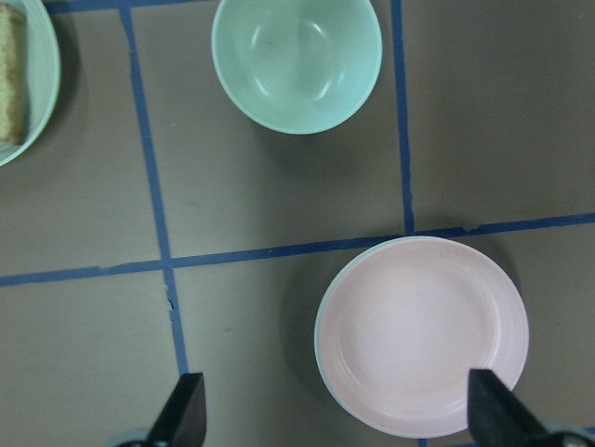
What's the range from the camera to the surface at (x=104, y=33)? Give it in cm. 39.2
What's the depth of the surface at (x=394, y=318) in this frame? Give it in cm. 44.6
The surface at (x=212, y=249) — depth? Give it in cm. 42.9
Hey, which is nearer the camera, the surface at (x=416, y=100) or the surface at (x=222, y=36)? surface at (x=222, y=36)
